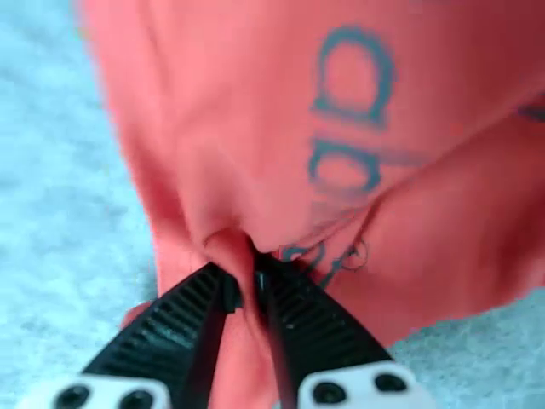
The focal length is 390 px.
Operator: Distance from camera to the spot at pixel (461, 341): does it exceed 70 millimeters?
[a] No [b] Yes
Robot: [b]
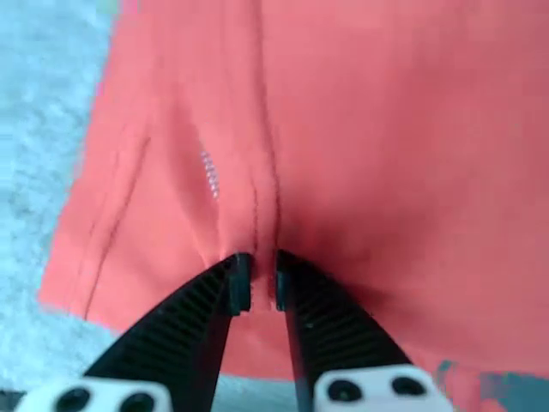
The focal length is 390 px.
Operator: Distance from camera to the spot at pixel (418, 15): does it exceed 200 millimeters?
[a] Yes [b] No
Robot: [b]
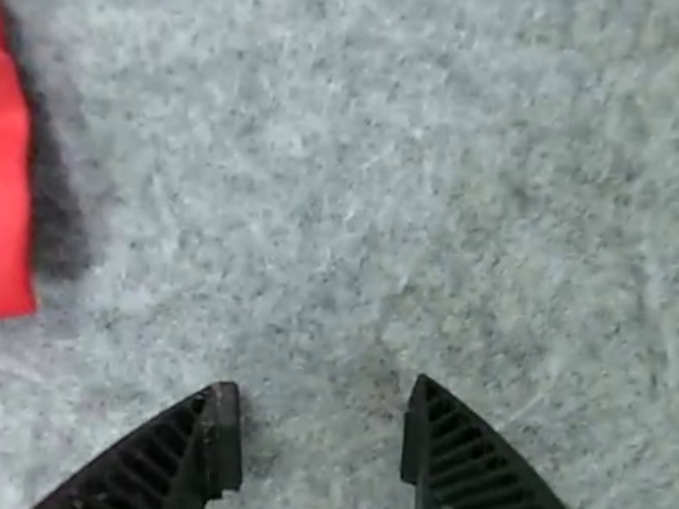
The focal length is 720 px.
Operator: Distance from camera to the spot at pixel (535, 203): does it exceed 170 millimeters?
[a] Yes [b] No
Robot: [b]
